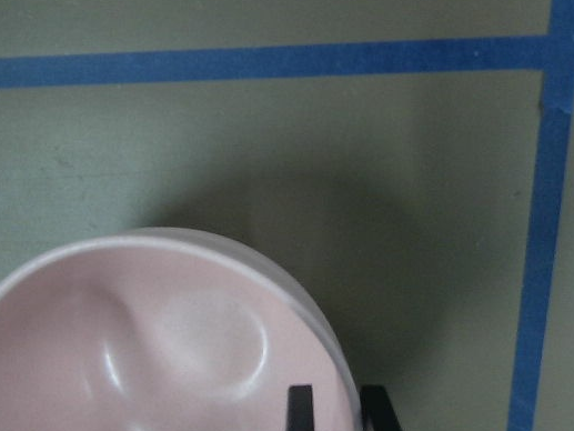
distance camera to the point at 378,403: 14.3 centimetres
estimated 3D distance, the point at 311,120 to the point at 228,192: 3.9 centimetres
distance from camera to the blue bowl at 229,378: not found
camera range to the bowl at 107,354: 18.3 centimetres
